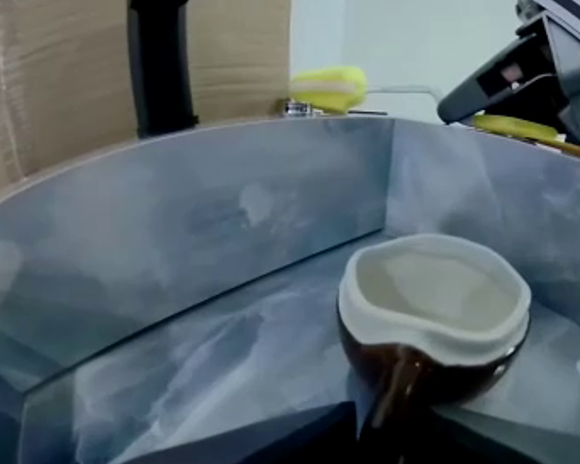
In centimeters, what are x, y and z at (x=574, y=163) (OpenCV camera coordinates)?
(18.2, -6.0, 10.5)

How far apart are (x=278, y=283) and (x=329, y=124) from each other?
0.480 feet

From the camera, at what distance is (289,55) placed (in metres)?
0.314

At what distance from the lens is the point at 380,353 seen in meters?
0.091

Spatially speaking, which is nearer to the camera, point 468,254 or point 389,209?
point 468,254

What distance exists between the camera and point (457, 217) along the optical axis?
20.8 cm

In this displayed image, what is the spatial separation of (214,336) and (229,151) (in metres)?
0.134

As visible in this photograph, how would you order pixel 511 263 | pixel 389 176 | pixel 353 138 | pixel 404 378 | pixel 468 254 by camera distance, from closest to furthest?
pixel 404 378 < pixel 468 254 < pixel 511 263 < pixel 353 138 < pixel 389 176

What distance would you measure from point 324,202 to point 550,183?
193 millimetres

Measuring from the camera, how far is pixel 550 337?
0.110 meters

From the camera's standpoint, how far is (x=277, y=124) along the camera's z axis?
0.200m

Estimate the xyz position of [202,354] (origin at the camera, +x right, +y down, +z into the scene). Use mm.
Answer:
(-66, 83, 174)

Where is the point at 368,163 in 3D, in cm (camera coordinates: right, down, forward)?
(7.7, -7.2, 25.4)

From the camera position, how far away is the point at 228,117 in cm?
31.0

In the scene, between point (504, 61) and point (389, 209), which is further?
point (389, 209)

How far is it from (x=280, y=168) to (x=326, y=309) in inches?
4.67

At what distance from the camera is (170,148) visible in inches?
6.82

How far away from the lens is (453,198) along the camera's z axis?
0.678 ft

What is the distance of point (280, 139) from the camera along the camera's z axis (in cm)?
20.5

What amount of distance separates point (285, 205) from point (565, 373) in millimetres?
253

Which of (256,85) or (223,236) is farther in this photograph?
(256,85)

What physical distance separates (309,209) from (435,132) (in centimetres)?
13.7

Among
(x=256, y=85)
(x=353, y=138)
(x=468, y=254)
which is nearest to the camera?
(x=468, y=254)
